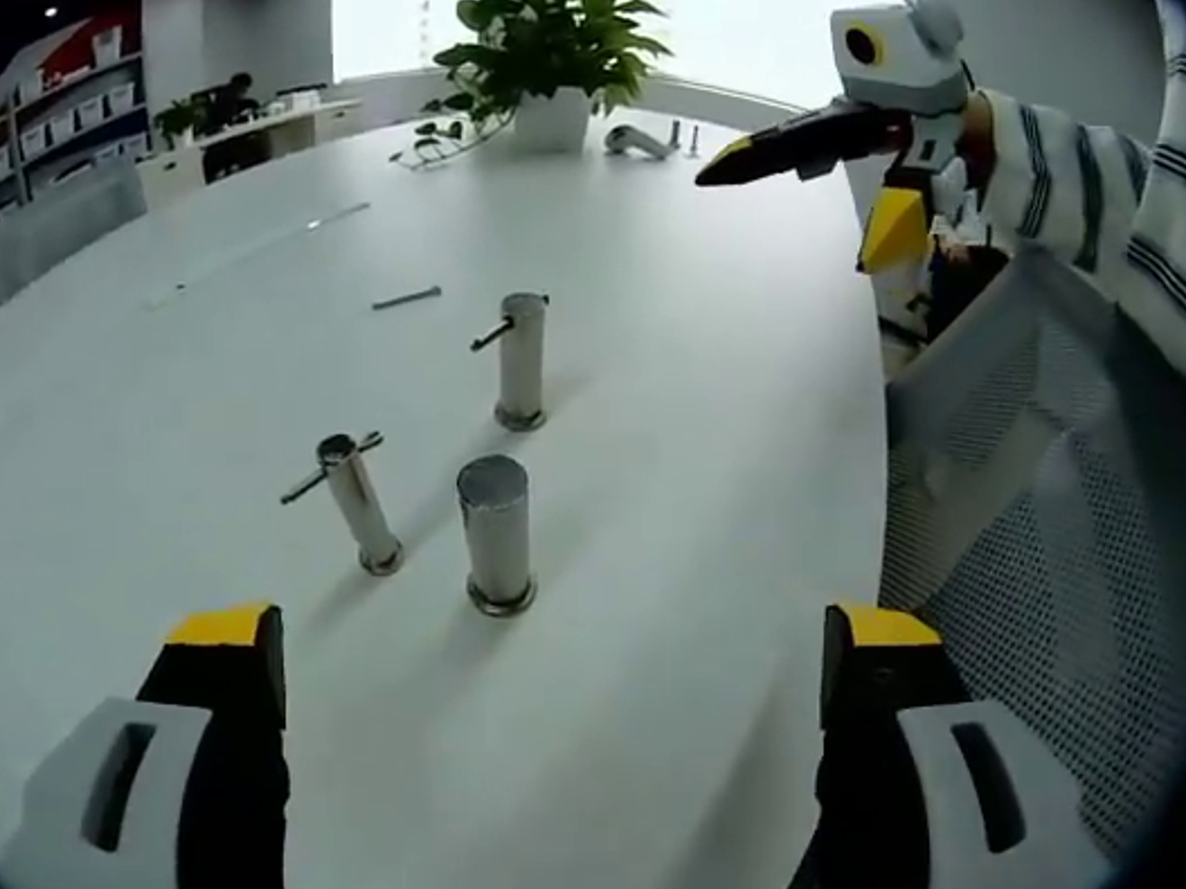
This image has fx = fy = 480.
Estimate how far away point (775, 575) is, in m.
0.175
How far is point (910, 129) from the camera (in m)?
0.171
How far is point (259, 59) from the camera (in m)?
3.176
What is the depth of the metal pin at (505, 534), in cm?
13.7
